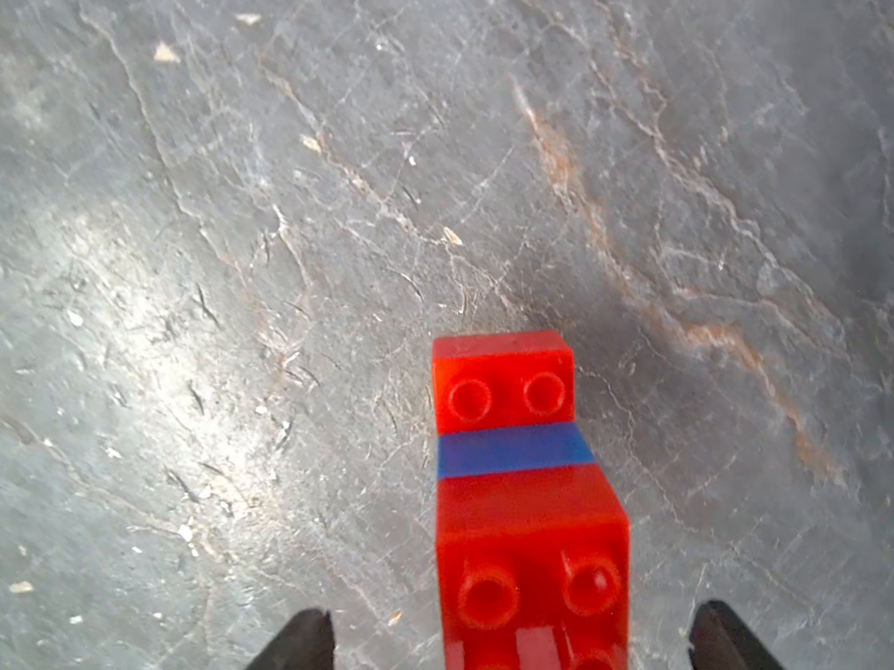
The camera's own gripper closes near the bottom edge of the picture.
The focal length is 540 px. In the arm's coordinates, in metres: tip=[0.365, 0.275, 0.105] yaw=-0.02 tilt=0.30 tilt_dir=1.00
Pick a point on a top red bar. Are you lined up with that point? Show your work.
Top red bar: pixel (536, 634)
Where the gripper would land: (514, 655)
Error right in the image ≈ 0.003 m
Error up in the image ≈ 0.009 m
Image right, in the arm's axes = (cos(yaw), sin(yaw)) = (cos(-0.02), sin(-0.02)) = (1.000, -0.020)
Image up, in the arm's axes = (-sin(yaw), cos(yaw)) = (0.020, 1.000)
Move = error right × image right + error up × image up = 0.003 × (1.000, -0.020) + 0.009 × (0.020, 1.000) = (0.003, 0.009) m
Target = tip + move = (0.365, 0.275) + (0.003, 0.009) = (0.368, 0.284) m
Length of the move = √(0.003² + 0.009²) = 0.009 m
Lined up (within 0.02 m)? 0.009 < 0.02, so yes
